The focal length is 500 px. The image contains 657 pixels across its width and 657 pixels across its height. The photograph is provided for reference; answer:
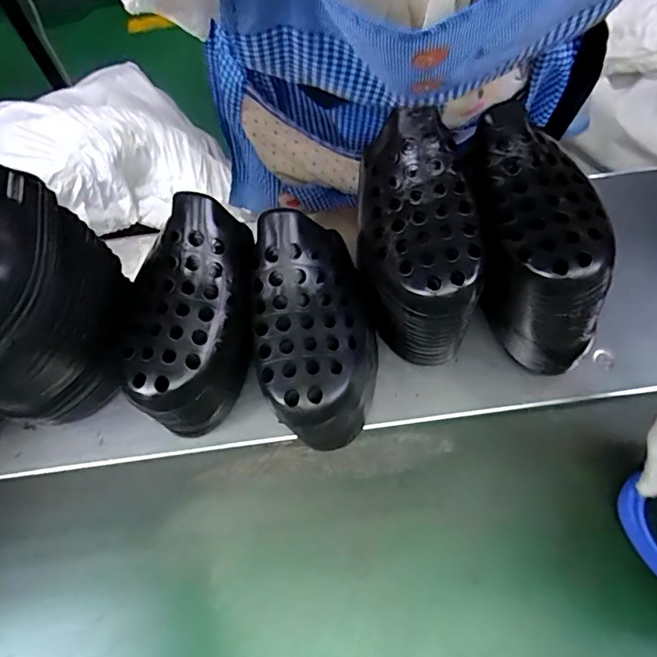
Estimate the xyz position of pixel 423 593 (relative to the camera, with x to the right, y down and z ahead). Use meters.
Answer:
(0.082, 0.228, 0.432)

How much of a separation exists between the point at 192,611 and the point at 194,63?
2167 mm

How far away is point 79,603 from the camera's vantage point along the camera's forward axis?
16.55 inches

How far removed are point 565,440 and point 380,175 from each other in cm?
31.4

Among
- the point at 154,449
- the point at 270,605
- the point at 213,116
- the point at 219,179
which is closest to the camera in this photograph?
the point at 270,605

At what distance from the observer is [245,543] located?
0.429m

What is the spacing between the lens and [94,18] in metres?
1.824

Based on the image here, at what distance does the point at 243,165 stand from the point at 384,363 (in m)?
0.369

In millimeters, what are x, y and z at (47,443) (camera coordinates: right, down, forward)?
(-253, 104, 453)

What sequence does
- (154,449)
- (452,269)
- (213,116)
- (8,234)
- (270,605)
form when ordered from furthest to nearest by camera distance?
(213,116)
(154,449)
(270,605)
(452,269)
(8,234)

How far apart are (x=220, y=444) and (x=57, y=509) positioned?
15.2cm

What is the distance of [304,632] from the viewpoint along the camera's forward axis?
0.399 meters

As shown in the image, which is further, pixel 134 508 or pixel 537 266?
pixel 134 508

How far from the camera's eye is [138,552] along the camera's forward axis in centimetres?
43.1

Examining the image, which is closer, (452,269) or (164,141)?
(452,269)

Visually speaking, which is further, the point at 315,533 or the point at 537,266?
the point at 315,533

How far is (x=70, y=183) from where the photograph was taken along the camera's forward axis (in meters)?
0.761

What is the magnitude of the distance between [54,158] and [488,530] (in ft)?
2.989

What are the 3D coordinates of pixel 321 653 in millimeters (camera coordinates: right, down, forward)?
(-6, 256, 395)

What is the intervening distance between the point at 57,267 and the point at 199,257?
90mm

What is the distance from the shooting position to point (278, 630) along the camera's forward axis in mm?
399

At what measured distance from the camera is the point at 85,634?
41.1cm

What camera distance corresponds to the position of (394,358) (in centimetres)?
46.7
